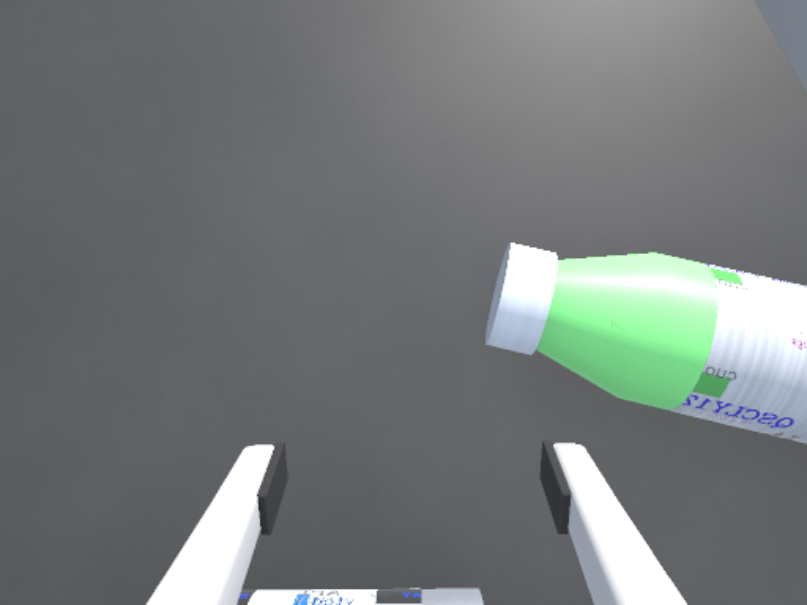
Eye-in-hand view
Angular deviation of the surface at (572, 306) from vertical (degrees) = 70
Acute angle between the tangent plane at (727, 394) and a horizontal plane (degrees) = 50
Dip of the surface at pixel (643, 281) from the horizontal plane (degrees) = 28
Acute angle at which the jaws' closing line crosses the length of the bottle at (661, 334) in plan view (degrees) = 14
